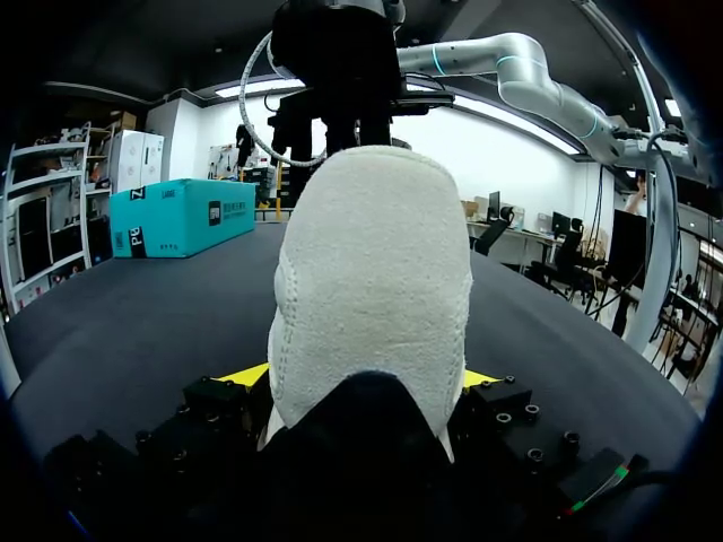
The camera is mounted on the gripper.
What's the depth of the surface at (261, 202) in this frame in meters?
2.66 m or so.
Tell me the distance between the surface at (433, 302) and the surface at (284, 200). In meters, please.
I get 2.82 m.
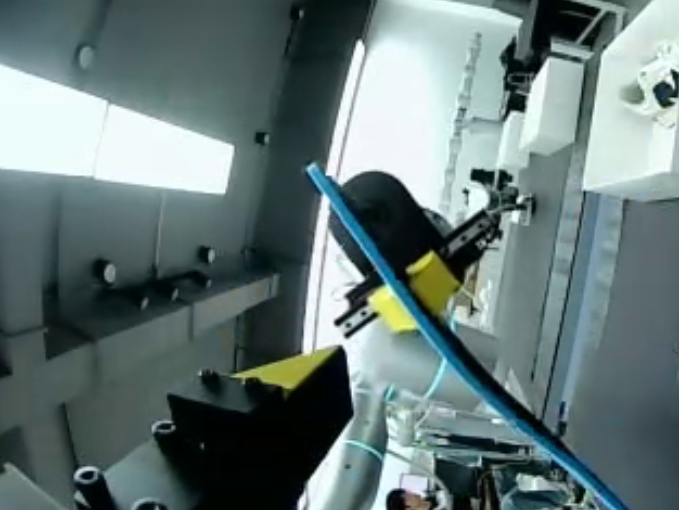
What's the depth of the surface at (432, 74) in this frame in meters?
4.66 m or so.
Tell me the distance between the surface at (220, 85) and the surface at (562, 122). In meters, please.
I get 3.33 m.
